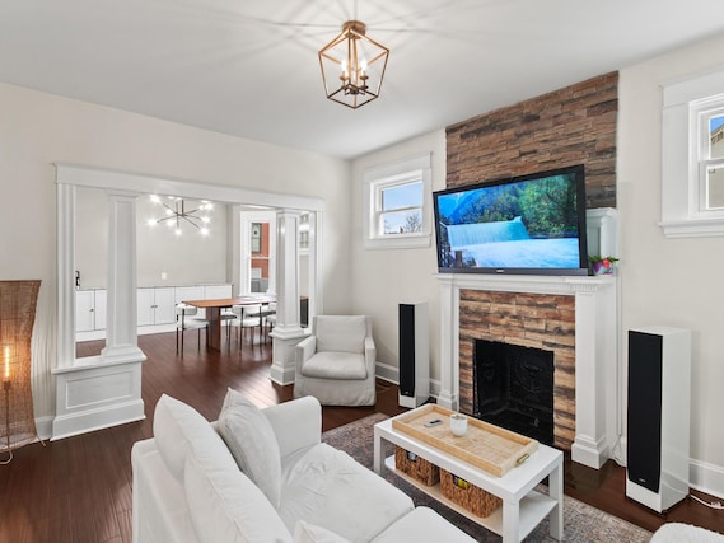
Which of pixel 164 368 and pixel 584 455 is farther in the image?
pixel 164 368

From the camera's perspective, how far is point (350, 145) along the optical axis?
4424 millimetres

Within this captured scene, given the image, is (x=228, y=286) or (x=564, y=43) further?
(x=228, y=286)

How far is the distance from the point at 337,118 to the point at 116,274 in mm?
2462

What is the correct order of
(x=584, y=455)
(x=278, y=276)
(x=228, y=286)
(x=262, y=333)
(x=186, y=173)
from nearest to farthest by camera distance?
(x=584, y=455) < (x=186, y=173) < (x=278, y=276) < (x=262, y=333) < (x=228, y=286)

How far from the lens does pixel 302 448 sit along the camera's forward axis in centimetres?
212

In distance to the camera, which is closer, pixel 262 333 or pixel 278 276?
pixel 278 276

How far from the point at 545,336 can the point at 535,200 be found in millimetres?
1090

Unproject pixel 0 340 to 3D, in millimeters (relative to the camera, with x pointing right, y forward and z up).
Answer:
(-2534, 2708, -483)

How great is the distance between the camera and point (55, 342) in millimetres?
3153

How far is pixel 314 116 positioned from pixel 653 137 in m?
2.67

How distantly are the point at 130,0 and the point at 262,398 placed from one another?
340cm

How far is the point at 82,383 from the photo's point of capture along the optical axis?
10.6 feet

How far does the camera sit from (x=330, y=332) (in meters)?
4.31

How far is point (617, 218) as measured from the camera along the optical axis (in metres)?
2.73

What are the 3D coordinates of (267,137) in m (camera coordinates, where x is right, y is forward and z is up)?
(-1.02, 4.15, 1.45)

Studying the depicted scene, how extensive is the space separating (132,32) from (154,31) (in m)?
0.14

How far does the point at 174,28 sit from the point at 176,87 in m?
0.82

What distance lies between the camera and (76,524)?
2.12m

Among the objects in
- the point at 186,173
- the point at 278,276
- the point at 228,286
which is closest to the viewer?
the point at 186,173

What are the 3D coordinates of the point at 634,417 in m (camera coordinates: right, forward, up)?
(1.64, 2.27, -0.88)

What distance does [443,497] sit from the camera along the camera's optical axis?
2059 millimetres

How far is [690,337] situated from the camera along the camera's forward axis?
2.37 m
